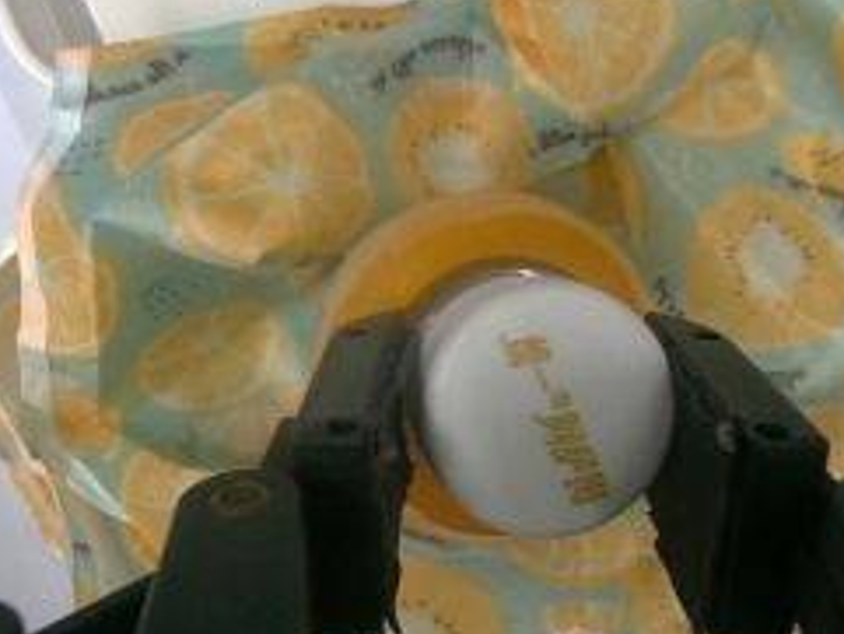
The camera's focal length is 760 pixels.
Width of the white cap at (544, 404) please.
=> 31 millimetres.
